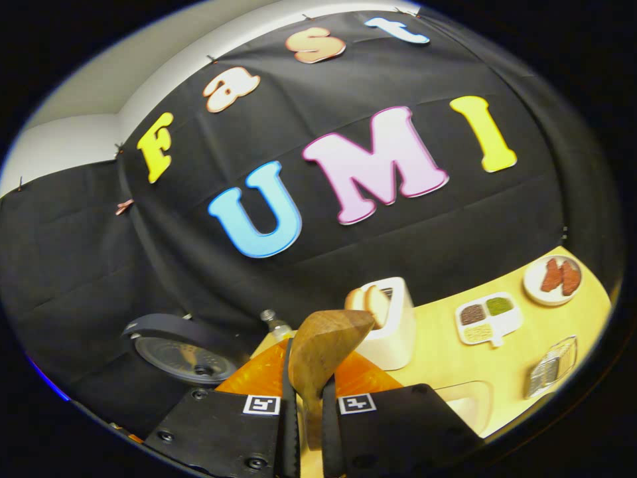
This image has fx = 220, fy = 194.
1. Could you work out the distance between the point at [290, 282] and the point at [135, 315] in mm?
Around 960 mm, point to point.
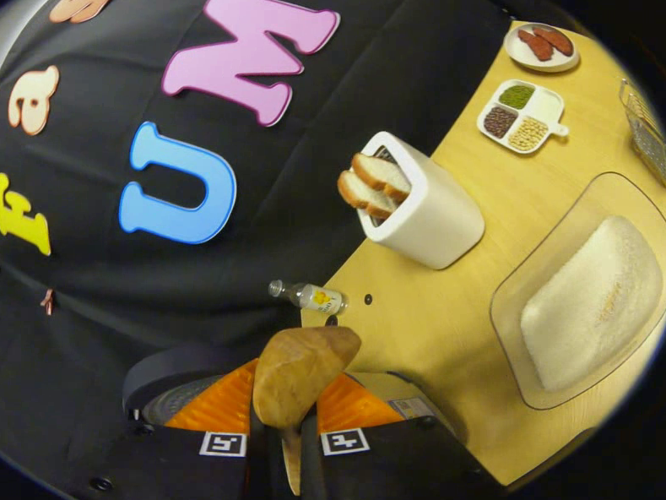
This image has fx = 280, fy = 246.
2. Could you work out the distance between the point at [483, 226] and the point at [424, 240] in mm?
Around 111 mm, point to point.
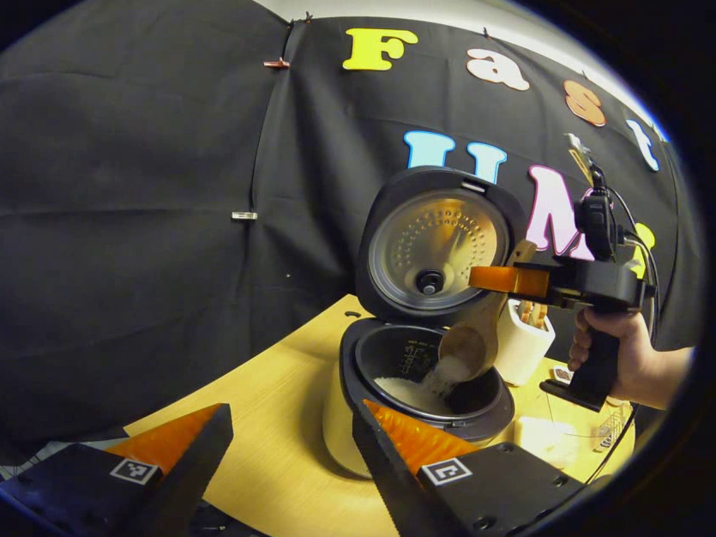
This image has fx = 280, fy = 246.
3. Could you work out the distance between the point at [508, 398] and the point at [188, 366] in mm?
Around 985 mm, point to point.
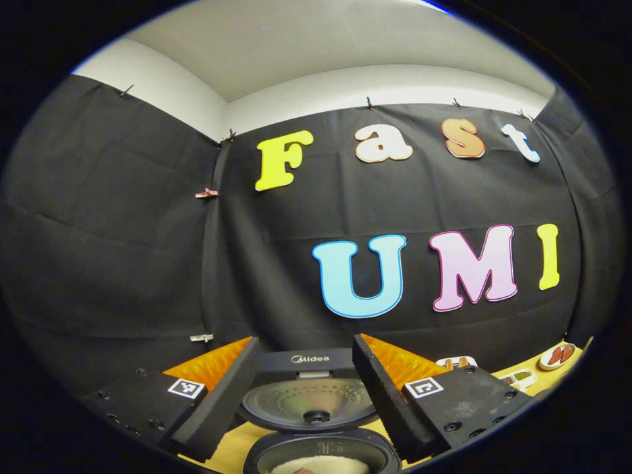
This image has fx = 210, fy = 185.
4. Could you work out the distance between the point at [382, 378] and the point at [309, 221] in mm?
Around 740 mm, point to point.
